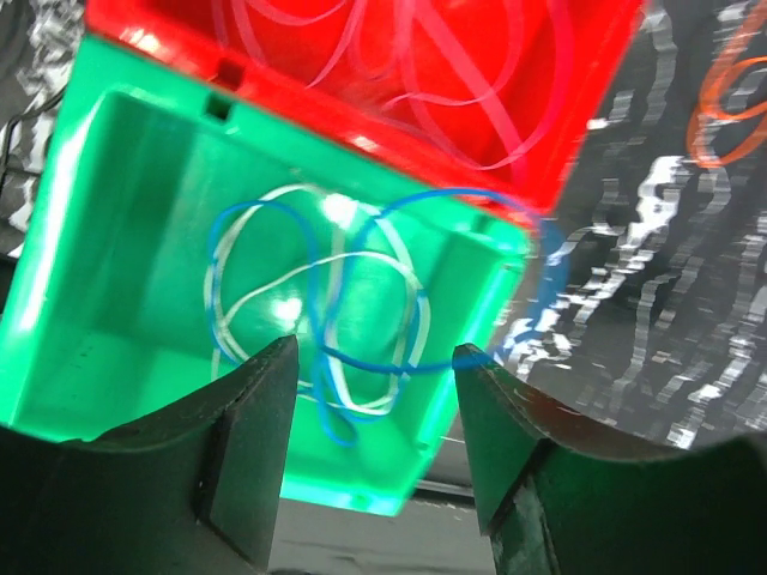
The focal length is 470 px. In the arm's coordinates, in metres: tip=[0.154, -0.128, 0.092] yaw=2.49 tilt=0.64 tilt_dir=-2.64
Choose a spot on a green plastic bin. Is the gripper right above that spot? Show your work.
Green plastic bin: pixel (104, 334)
Going straight down, the gripper lands at: (331, 283)
Error right in the picture ≈ -0.100 m
Error up in the picture ≈ -0.014 m
Picture right, in the arm's axes = (cos(yaw), sin(yaw)) = (cos(2.49), sin(2.49)) = (-0.795, 0.606)
Picture up, in the arm's axes = (-sin(yaw), cos(yaw)) = (-0.606, -0.795)
Move = error right × picture right + error up × picture up = -0.100 × (-0.795, 0.606) + (-0.014) × (-0.606, -0.795) = (0.088, -0.049) m
Goal = tip + move = (0.154, -0.128) + (0.088, -0.049) = (0.242, -0.177) m
Length of the move = √(0.088² + (-0.049)²) = 0.101 m
Lined up (within 0.02 m)? 0.101 ≥ 0.02, so no
